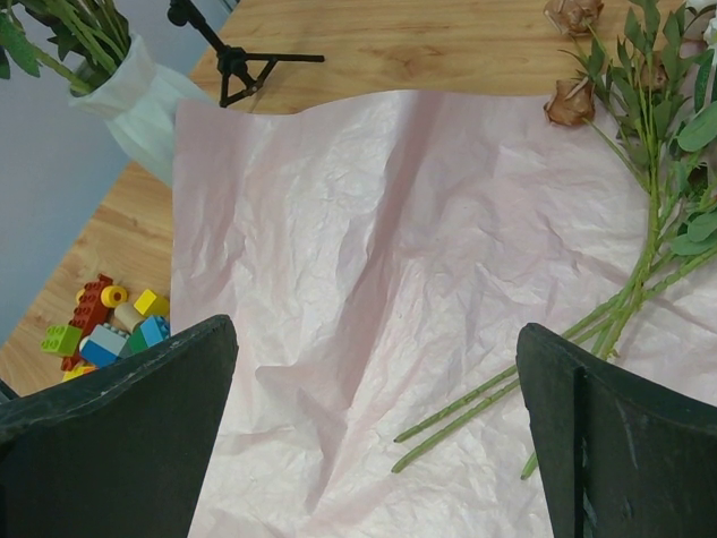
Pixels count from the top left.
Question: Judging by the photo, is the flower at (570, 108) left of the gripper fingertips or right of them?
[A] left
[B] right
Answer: B

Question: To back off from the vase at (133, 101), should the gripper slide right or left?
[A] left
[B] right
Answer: B

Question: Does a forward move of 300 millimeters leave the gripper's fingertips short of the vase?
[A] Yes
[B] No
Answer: B

